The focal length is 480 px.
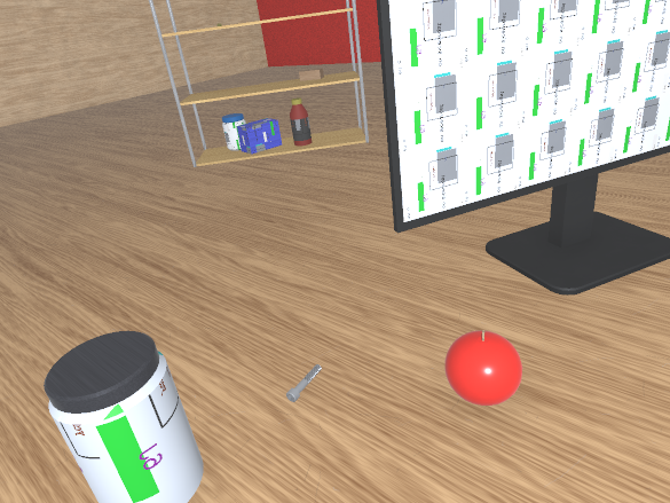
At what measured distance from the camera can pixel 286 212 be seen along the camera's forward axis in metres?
0.969

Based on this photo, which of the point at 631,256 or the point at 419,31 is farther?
the point at 631,256

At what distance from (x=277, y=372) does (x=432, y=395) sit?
172 mm

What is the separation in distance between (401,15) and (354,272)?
1.200 feet

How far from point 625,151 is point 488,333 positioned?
380 millimetres

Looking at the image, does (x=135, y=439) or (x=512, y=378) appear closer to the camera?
(x=135, y=439)

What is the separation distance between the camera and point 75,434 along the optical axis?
33.5 cm

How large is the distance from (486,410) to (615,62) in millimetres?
447

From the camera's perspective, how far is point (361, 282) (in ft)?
2.252

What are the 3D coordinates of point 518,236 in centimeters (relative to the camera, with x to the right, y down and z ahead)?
(28.1, -2.3, 72.8)

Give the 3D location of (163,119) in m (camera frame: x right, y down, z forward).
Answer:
(-0.793, -0.609, 2.216)

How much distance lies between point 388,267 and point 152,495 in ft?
1.450

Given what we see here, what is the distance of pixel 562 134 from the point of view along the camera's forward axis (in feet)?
1.932

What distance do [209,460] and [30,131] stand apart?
2563 millimetres

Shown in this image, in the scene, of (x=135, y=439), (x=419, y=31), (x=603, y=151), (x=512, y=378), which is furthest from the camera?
(x=603, y=151)

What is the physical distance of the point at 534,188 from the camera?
0.606 meters

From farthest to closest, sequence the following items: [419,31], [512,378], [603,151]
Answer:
1. [603,151]
2. [419,31]
3. [512,378]

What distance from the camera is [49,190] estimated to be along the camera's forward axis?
4.434 feet

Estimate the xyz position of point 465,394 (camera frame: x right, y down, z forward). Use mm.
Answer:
(120, 131, 435)

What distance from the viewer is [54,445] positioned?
481 mm

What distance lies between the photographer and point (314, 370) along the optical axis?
516 mm

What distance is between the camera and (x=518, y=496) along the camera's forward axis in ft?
1.208

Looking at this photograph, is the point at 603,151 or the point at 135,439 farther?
the point at 603,151
